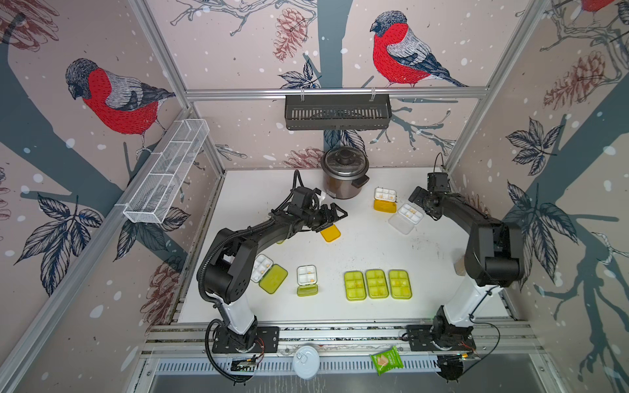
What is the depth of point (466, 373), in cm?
69.4
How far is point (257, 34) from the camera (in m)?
0.818
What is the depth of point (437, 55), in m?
0.867
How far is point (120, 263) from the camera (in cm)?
66.4
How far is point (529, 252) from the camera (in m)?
0.750
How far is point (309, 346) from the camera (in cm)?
68.8
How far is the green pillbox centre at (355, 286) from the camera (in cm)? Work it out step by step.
True size ≈ 10.4 cm
Edges: (355, 271), (355, 302)
Size in pixels = 302 − 271 = 31 px
Focal length ≈ 240 px
Depth = focal length × true size / size in pixels = 240 × 10.4 / 31 = 80.5 cm
